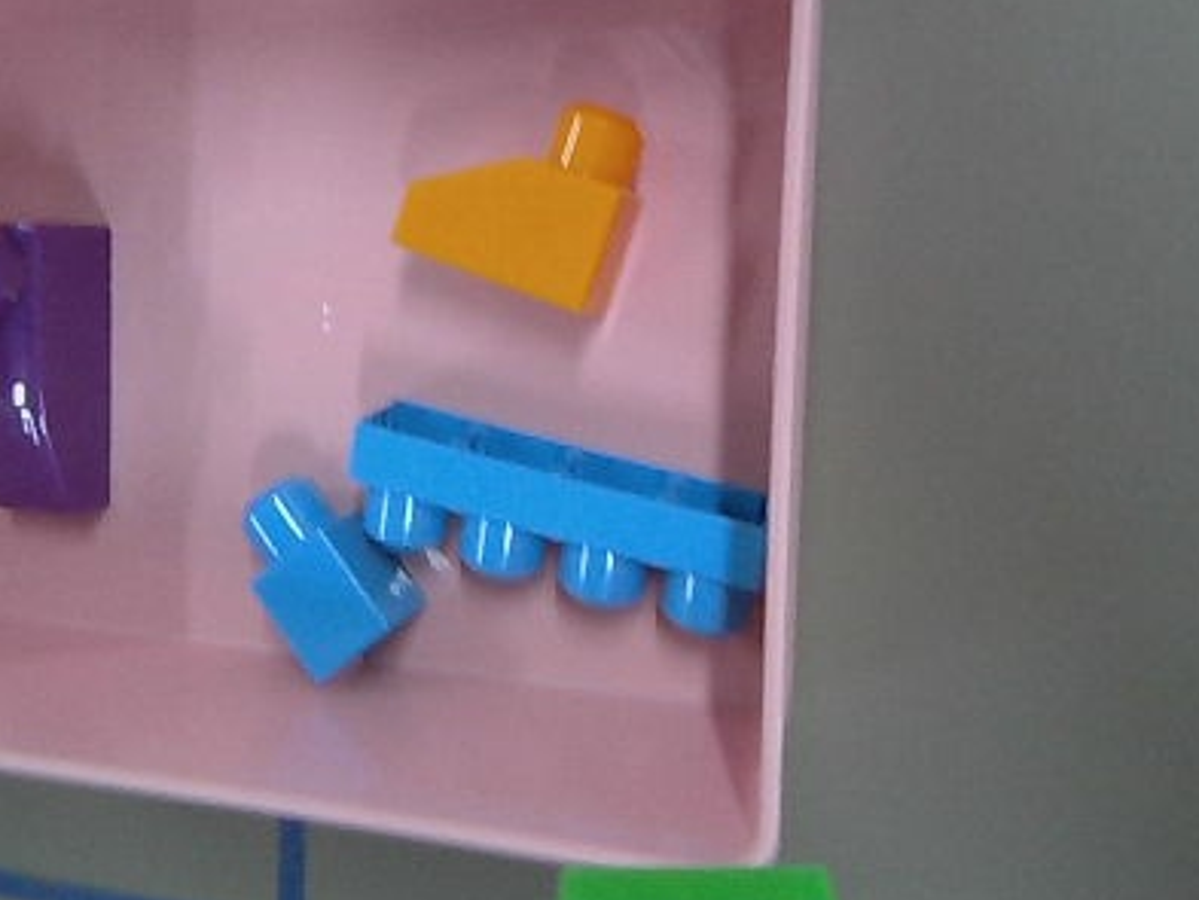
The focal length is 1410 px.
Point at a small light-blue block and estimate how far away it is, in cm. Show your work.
Pixel: (334, 593)
Opposite edges: (266, 495), (373, 643)
Apparent size = √((373 − 266)² + (643 − 495)²) = 183 px
Actual size ≈ 5.7 cm
Depth = focal length × actual size ÷ apparent size = 1410 × 5.7 ÷ 183 = 43.9 cm
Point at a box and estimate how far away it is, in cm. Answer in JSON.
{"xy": [205, 50], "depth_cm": 46.7}
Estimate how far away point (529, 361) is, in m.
0.442
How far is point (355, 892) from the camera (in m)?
0.464
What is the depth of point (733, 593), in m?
0.409
